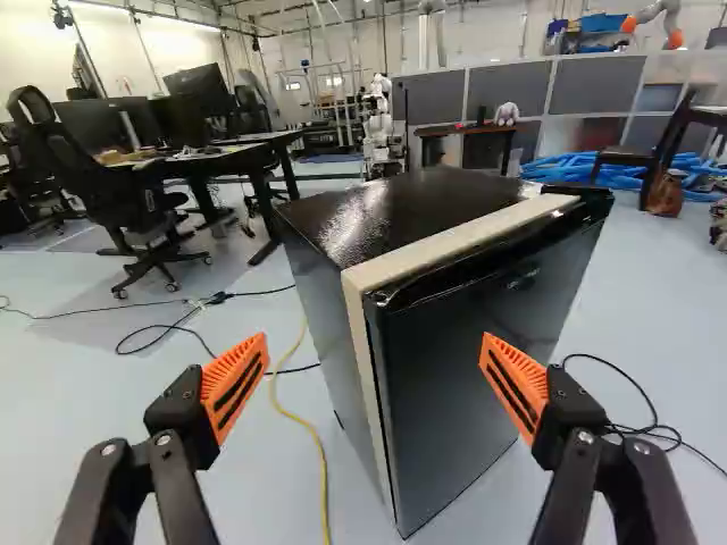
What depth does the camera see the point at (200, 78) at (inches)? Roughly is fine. 79 inches or so.
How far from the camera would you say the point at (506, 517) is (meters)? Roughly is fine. 0.72 meters from the camera.
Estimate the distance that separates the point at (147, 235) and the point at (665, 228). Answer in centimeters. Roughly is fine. Close to 374 centimeters.
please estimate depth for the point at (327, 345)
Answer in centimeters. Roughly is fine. It's about 58 centimeters away.
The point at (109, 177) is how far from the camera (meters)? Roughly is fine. 1.46 meters from the camera.
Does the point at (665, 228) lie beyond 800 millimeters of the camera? yes
